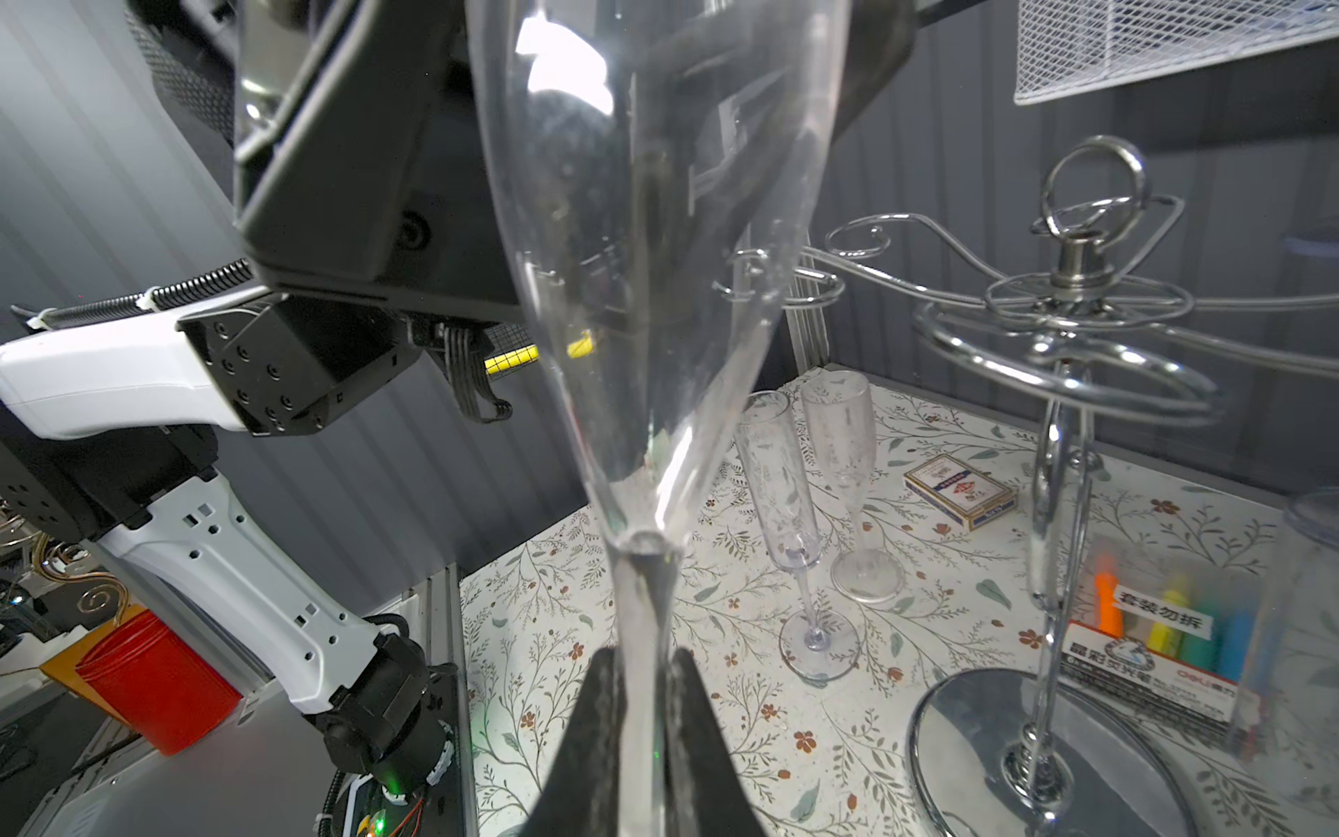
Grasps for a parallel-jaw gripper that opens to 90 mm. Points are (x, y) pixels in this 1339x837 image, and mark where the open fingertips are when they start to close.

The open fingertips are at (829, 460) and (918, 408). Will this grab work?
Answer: No

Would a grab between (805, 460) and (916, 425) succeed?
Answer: No

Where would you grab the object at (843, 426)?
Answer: [[787, 432], [886, 398]]

